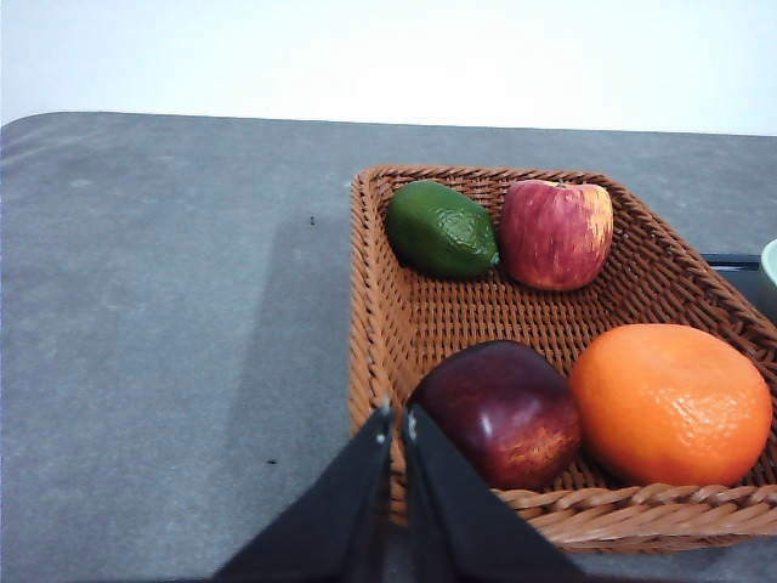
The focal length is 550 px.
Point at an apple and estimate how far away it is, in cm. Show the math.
Pixel: (554, 225)
Edges: (499, 231), (611, 240)
Size in pixels = √((611 - 499)² + (240 - 231)²) = 112 px
Real size ≈ 6.8 cm
Distance = focal length × real size / size in pixels = 550 × 6.8 / 112 = 33.4 cm
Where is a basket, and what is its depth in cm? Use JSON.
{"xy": [410, 318], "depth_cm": 33.3}
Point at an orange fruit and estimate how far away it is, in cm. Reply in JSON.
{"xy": [675, 407], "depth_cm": 20.7}
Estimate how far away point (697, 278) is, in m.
0.302
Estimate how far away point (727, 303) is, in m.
0.278
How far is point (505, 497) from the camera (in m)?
0.170
